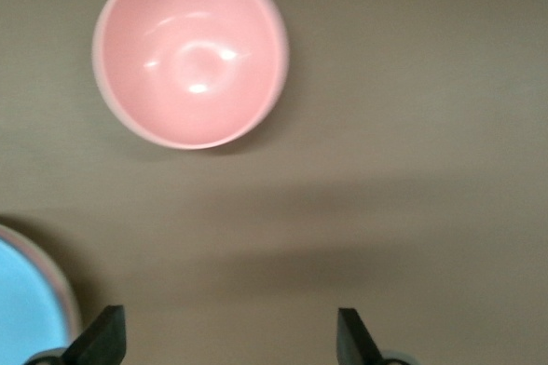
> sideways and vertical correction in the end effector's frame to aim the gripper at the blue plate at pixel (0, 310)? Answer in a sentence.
To center the blue plate at pixel (0, 310) on the tool axis, the gripper moves 21.1 cm to the left and 6.4 cm down.
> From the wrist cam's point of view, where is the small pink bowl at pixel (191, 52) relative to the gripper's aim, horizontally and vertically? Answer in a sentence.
4.4 cm to the left and 15.5 cm up should do it.
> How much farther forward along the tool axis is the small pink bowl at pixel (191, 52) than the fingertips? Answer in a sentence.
I'd say 15.8 cm.
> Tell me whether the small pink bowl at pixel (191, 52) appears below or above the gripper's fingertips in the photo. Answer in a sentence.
The small pink bowl at pixel (191, 52) appears above the gripper's fingertips in the photo.
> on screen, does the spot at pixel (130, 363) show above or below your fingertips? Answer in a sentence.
The spot at pixel (130, 363) appears below the fingertips in the image.
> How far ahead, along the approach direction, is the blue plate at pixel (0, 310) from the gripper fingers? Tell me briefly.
14.0 cm in the pointing direction.
